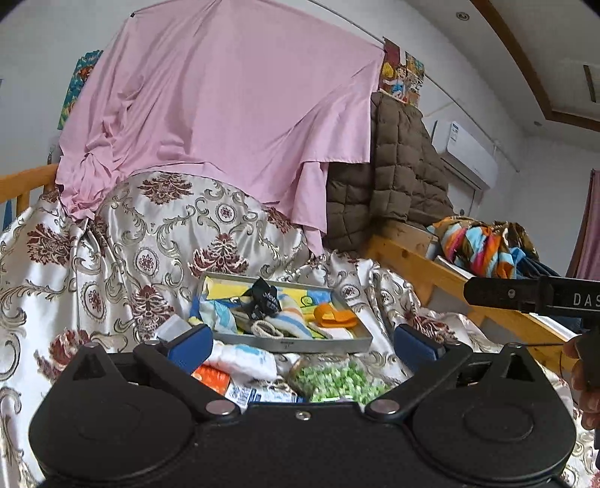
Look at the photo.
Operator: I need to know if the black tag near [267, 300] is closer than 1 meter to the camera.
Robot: yes
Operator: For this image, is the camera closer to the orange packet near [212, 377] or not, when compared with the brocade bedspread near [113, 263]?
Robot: yes
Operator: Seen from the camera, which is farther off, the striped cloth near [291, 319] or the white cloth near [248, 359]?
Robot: the striped cloth
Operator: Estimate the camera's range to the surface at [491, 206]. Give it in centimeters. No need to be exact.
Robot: 228 centimeters
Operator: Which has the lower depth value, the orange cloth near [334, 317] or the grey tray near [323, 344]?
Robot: the grey tray
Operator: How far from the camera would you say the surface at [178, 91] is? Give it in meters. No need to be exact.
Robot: 0.91 meters
